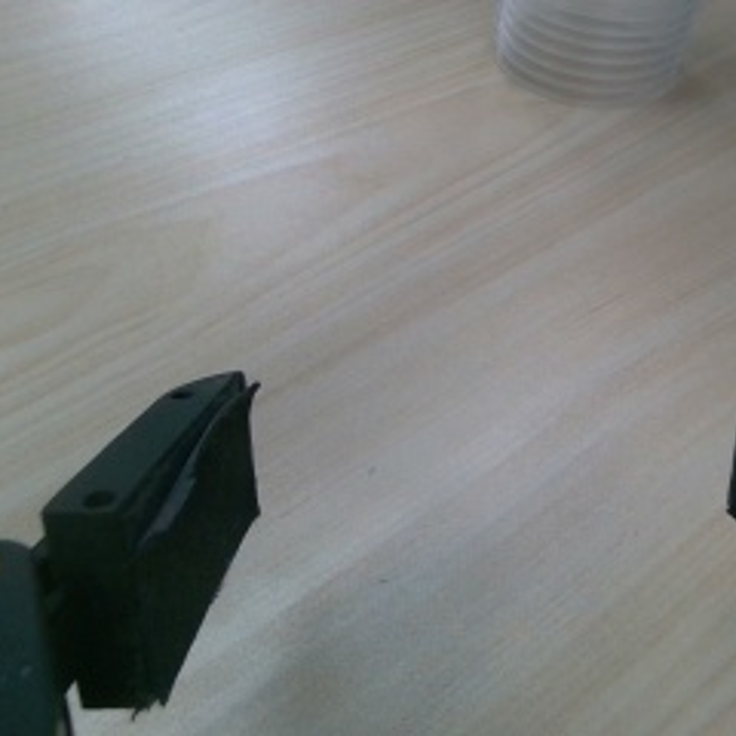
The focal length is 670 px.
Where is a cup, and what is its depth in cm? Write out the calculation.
Location: (584, 50)
Edge pixels: (498, 52), (682, 52)
Apparent size = 682 - 498 = 184 px
Physical size: about 6.4 cm
Depth = focal length * physical size / apparent size = 670 * 6.4 / 184 = 23.3 cm
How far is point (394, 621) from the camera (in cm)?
13.3
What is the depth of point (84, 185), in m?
0.20
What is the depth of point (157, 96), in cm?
22.6
